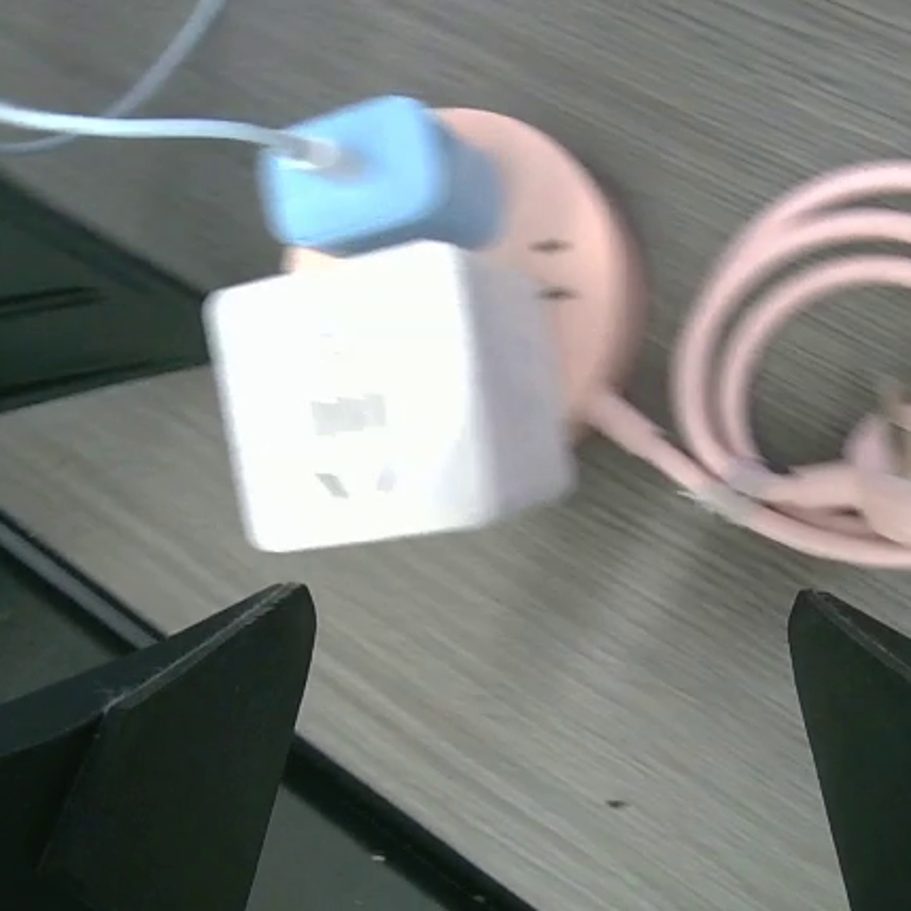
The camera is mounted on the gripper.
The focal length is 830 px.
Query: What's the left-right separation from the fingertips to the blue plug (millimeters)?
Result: Close to 30 mm left.
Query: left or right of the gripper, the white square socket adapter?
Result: The white square socket adapter? left.
